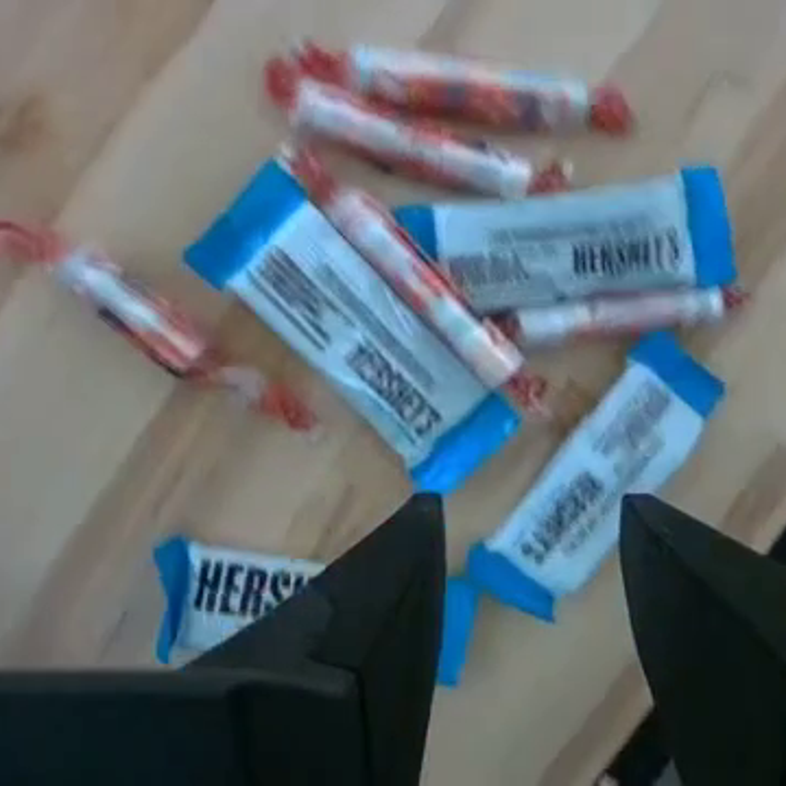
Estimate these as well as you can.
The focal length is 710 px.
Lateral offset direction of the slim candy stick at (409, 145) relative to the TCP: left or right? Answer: left
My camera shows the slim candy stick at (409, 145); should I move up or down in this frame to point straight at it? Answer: up
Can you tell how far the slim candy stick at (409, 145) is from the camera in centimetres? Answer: 17.6cm
